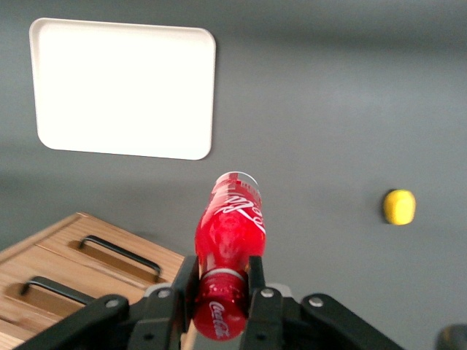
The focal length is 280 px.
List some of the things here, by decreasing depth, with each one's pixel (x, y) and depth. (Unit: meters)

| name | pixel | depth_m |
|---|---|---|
| yellow foam object | [399, 205] | 0.593 |
| white rectangular tray | [103, 87] | 0.592 |
| wooden drawer box | [84, 253] | 0.526 |

